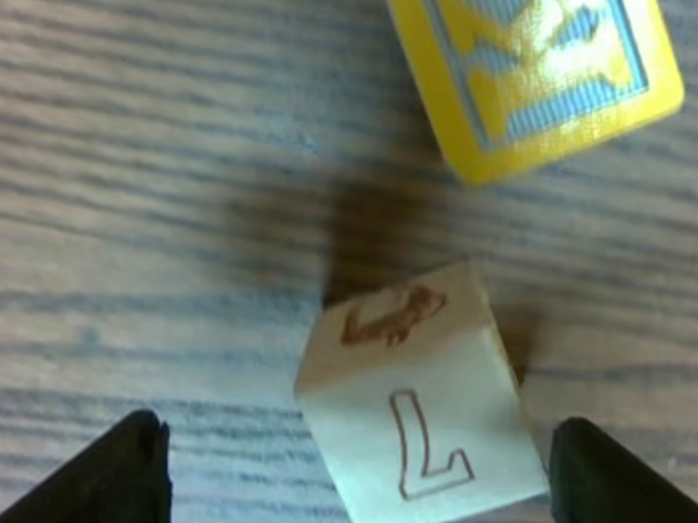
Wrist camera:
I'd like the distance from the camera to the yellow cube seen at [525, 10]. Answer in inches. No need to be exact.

3 inches or so.

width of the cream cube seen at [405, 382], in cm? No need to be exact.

It measures about 3 centimetres.

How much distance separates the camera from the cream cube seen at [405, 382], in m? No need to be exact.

Somewhere near 0.09 metres.

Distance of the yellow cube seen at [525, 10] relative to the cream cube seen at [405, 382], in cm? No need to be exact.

approx 5 centimetres

